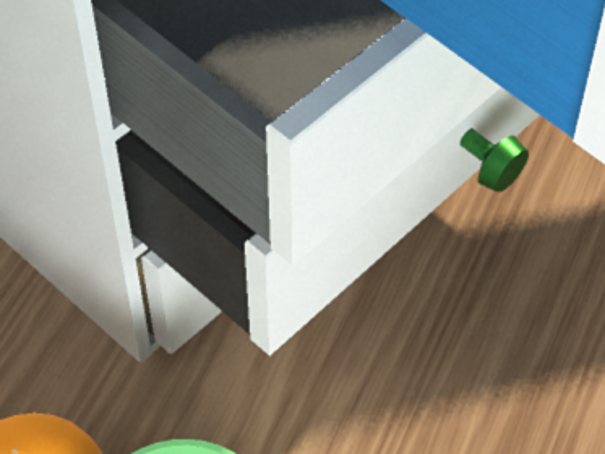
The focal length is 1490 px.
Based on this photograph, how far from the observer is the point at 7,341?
79.3 cm

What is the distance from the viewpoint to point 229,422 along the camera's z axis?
0.766 meters

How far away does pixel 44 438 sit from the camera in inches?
27.20

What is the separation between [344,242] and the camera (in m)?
0.657

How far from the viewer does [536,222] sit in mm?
832

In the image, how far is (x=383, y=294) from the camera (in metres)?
0.807

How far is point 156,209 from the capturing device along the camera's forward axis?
0.668m

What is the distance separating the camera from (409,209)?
2.270 feet

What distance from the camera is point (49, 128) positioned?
0.663 metres
